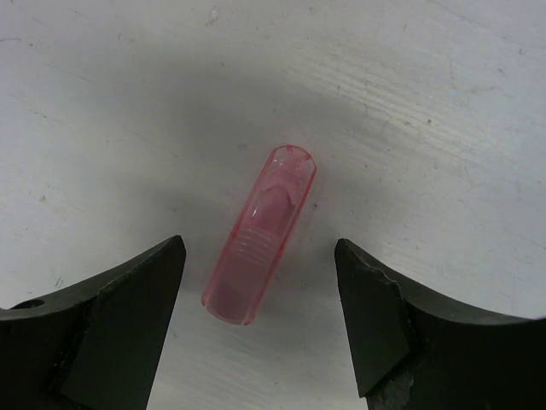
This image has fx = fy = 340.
Work out how far the point at (207, 351) is from the camera's viewpoint. Give it in cm. A rough figure will do.
=> The camera sees the point at (207, 351) at a depth of 17 centimeters.
If I'm looking through this camera, how far away is the point at (432, 220)? Give it in cm. A rough figure will do.
=> Seen from the camera, the point at (432, 220) lies at a depth of 15 centimeters.
What's the distance to the point at (264, 167) from the camera position? Give it in cm. A rough figure will do.
=> The range from the camera to the point at (264, 167) is 15 centimeters.
Range to the point at (15, 201)? Give it in cm. A rough figure will do.
=> Looking through the camera, the point at (15, 201) is about 16 centimeters away.
What's the range from the camera to the point at (377, 206)? Give it in cm. A rough figure will do.
=> From the lens, the point at (377, 206) is about 15 centimeters away.
